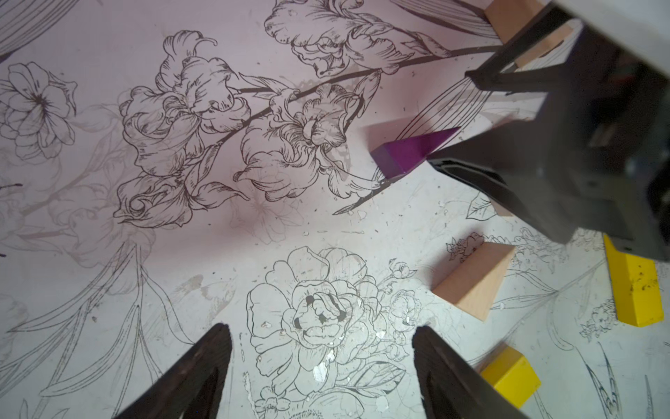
- less depth (the point at [503, 310] vs the point at [95, 65]): the point at [95, 65]
- farther item, the point at [248, 231] vs the point at [553, 371]: the point at [553, 371]
- depth to the point at [178, 111]: 17.7 cm
- measured depth of the point at [321, 175]: 19.0 cm
- the point at [419, 258] depth value: 19.9 cm
